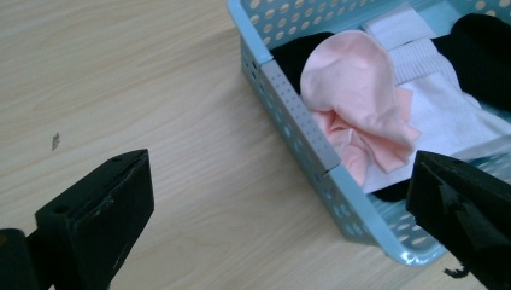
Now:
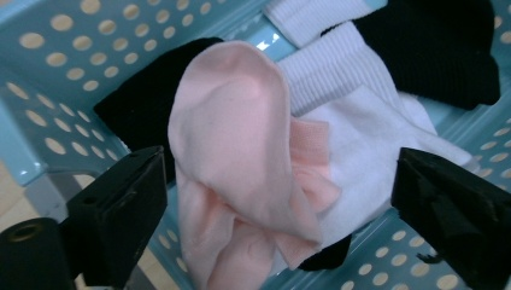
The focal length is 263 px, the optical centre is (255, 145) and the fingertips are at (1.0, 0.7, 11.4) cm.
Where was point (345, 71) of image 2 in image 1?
[422, 67]
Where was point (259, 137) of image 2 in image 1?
[369, 88]
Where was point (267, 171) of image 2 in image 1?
[376, 105]
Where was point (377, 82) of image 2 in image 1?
[446, 75]
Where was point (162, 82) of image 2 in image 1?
[291, 56]
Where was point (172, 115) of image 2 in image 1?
[304, 72]
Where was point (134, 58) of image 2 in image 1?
[280, 36]
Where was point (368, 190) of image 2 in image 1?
[436, 146]
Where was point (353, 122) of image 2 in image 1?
[428, 96]
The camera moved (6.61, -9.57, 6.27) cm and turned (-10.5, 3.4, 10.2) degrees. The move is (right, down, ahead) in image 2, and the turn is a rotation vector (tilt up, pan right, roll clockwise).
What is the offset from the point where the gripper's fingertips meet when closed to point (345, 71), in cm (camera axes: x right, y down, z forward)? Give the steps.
Match in image 1: (422, 67)
Lens distortion: small
Corrected for the turn = (422, 67) rotated by (10.5, -3.4, -10.2) degrees = (393, -14)
Shift in y = -14 − 71 = -85 px
Pixels from centre = -14 − 145 = -159 px
Depth = (focal length × move down − pixels from centre × move ahead) / shift = (263 × (-9.57) − (-159) × 6.27) / (-85) = (-2516.91 − (-996.93)) / (-85) = -1519.98 / (-85) = 17.9 cm
Right of the camera = (x − centre x) × depth / focal length = (345 − 255) × 17.9 / 263 = 6.1 cm
Down from the camera = (y − centre y) × depth / focal length = (71 − 145) × 17.9 / 263 = -5.0 cm
From the fingertips = (right, down, depth) − fingertips = (6.1, -5.0, 17.9) − (1.0, 0.7, 11.4) = (5.1, -5.7, 6.5) cm
Between the fingers? no
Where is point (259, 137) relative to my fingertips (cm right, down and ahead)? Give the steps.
Match in image 1: (369, 88)
Lens distortion: small
Corrected for the turn = (369, 88) rotated by (10.5, -3.4, -10.2) degrees = (341, 18)
Shift in y = 18 − 137 = -119 px
Pixels from centre = 18 − 145 = -127 px
Depth = (focal length × move down − pixels from centre × move ahead) / shift = (263 × (-9.57) − (-127) × 6.27) / (-119) = (-2516.91 − (-796.29)) / (-119) = -1720.62 / (-119) = 14.5 cm
Right of the camera = (x − centre x) × depth / focal length = (259 − 255) × 14.5 / 263 = 0.2 cm
Down from the camera = (y − centre y) × depth / focal length = (137 − 145) × 14.5 / 263 = -0.4 cm
From the fingertips = (right, down, depth) − fingertips = (0.2, -0.4, 14.5) − (1.0, 0.7, 11.4) = (-0.8, -1.1, 3.1) cm
Between the fingers? no
